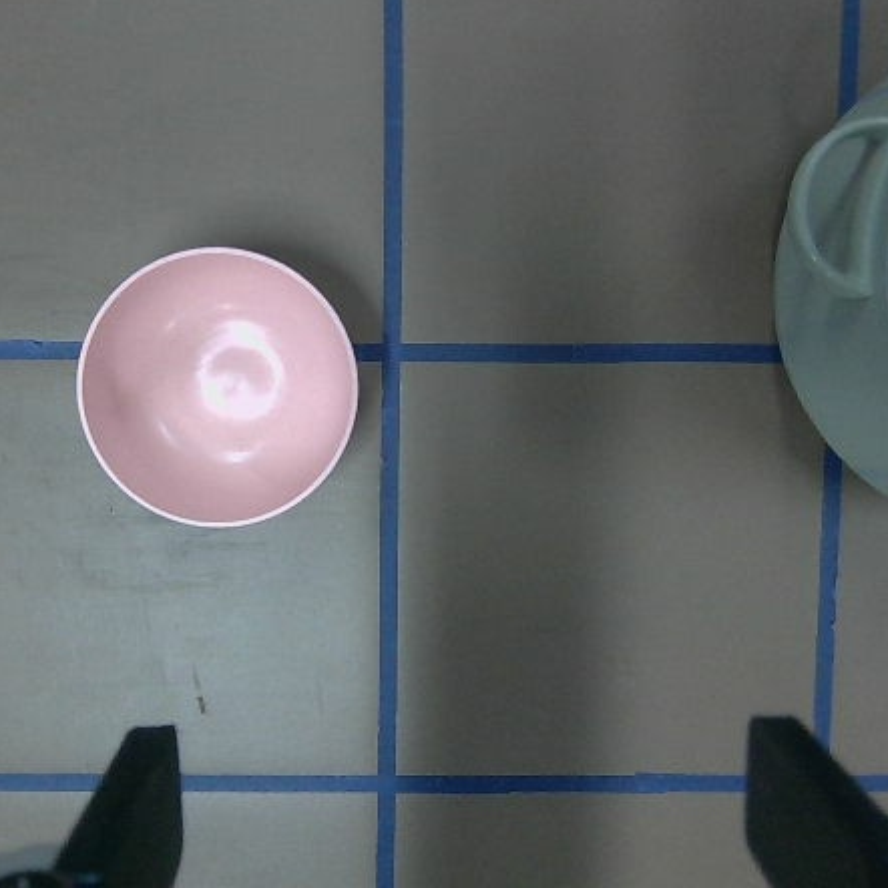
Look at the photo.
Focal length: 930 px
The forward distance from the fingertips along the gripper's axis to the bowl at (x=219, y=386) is 339 millimetres.
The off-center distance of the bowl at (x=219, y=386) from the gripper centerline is 99 millimetres to the left.
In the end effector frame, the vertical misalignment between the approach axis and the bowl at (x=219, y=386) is 34 millimetres up.
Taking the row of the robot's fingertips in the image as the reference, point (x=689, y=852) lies below it.
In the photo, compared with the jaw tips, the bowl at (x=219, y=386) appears higher.
